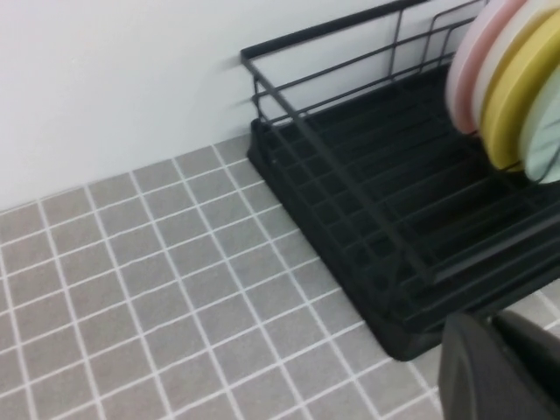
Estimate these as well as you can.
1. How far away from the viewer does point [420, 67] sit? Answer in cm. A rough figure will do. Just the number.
68
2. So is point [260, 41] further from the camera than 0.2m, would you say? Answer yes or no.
yes
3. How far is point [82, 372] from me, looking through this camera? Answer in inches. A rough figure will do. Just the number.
18
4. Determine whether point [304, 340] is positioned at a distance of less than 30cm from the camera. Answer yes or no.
no
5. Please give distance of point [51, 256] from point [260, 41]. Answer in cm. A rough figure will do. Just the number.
31
